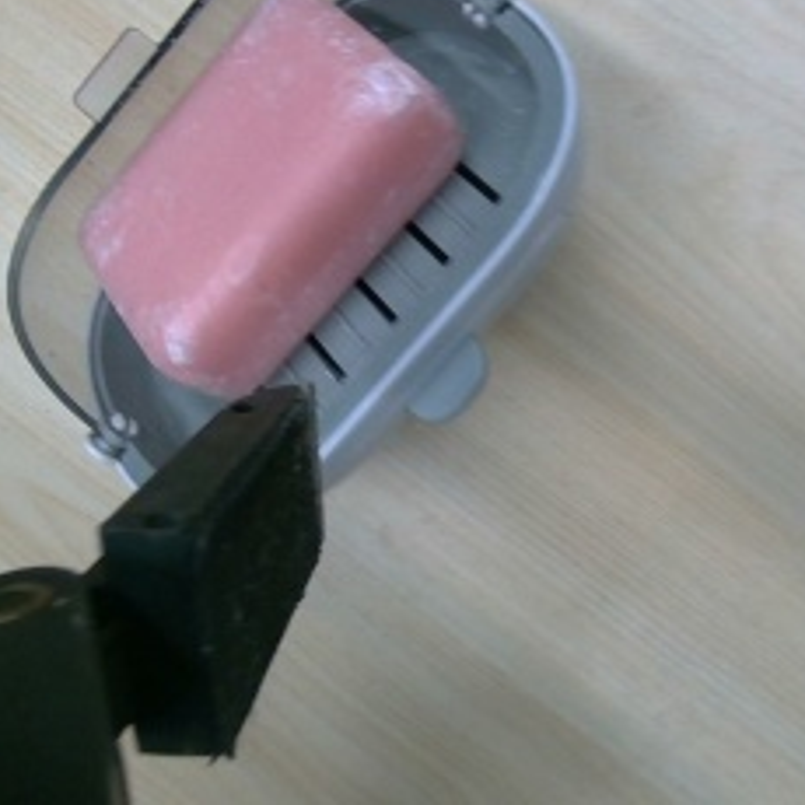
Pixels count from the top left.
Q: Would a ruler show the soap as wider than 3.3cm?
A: yes
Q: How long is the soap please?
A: 7.5cm
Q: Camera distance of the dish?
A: 15.7cm
